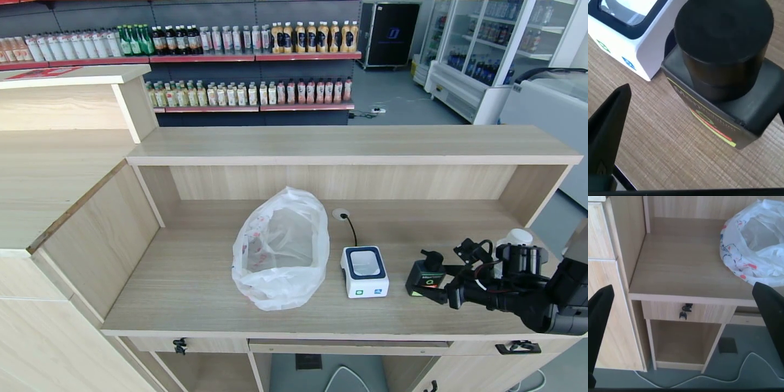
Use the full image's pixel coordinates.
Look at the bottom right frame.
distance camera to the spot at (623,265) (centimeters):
43.3
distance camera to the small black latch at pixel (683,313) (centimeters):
54.5
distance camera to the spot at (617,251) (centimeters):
39.9
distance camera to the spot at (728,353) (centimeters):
109.2
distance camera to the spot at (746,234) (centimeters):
64.6
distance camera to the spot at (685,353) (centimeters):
95.5
